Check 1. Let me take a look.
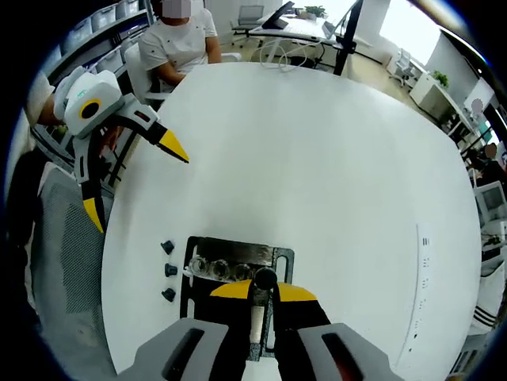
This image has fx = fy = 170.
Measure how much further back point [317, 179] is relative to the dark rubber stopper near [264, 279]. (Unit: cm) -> 12
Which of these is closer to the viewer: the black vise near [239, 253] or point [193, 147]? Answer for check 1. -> black vise near [239, 253]
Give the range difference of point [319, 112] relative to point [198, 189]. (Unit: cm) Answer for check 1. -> 6
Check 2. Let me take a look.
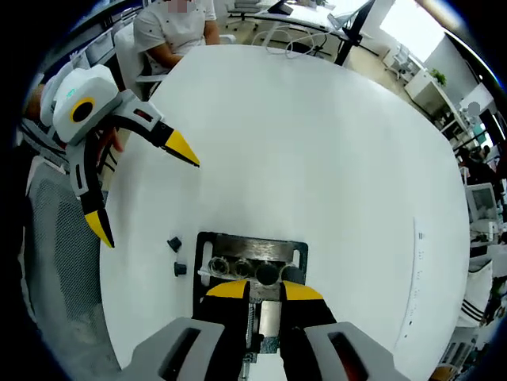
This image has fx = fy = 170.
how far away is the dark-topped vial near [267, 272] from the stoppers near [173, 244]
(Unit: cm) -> 13
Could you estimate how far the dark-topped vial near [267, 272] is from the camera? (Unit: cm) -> 12
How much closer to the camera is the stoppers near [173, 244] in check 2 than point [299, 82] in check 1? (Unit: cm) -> 15
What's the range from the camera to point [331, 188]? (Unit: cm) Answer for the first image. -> 23
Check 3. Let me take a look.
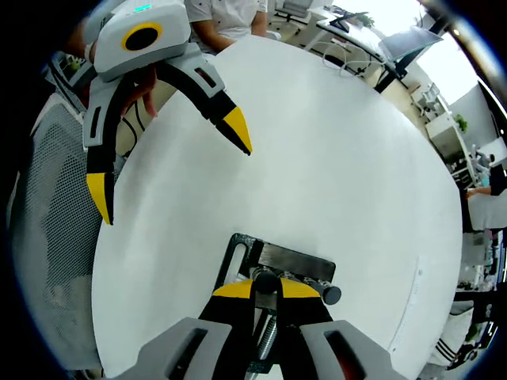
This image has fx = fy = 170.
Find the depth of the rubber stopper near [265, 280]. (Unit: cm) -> 12
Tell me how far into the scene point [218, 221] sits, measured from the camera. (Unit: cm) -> 19
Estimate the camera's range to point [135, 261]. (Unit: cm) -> 15
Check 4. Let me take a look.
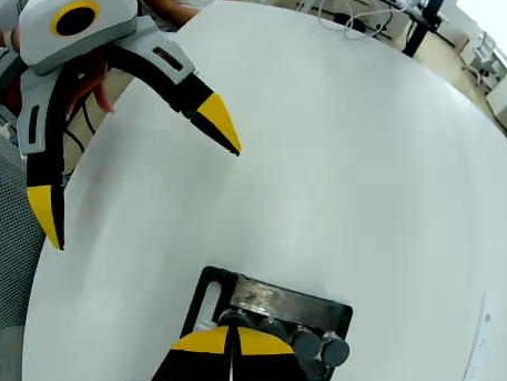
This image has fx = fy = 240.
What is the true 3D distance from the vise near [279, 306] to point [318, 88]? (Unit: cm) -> 26
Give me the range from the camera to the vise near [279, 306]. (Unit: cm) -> 14
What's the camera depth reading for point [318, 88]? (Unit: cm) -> 28
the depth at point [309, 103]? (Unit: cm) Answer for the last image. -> 27
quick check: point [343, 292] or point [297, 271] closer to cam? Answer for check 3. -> point [297, 271]
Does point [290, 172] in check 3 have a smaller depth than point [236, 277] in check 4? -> no
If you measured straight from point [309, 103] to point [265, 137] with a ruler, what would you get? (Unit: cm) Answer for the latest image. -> 8
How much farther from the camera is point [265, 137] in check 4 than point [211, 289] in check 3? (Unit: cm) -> 8
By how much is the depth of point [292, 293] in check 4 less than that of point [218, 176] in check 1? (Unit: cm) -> 9
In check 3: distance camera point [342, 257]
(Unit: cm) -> 20
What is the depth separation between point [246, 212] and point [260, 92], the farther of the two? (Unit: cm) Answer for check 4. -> 6
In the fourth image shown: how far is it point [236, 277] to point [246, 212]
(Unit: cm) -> 6
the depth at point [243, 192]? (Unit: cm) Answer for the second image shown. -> 22
